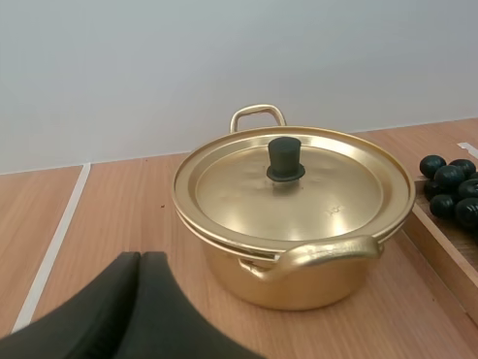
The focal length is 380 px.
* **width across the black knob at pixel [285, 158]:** 2.1 cm
